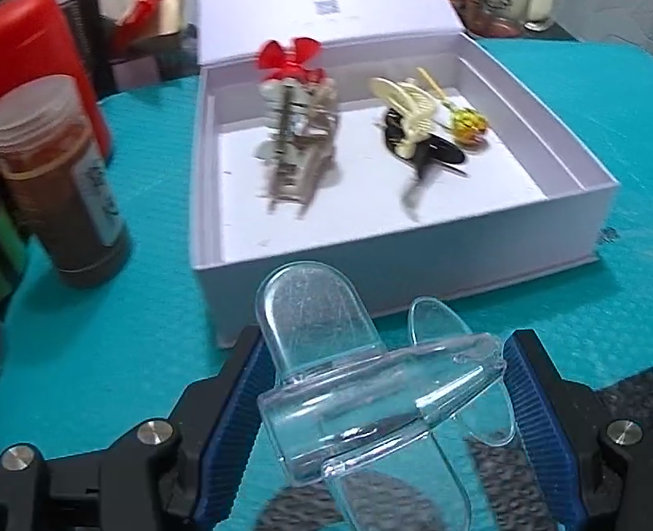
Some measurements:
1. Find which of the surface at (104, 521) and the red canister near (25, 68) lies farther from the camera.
the red canister near (25, 68)
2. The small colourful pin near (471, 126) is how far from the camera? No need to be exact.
approx. 13 in
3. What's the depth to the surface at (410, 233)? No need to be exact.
approx. 9 in
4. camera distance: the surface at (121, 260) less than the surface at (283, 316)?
no
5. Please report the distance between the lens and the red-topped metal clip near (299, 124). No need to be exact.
approx. 13 in
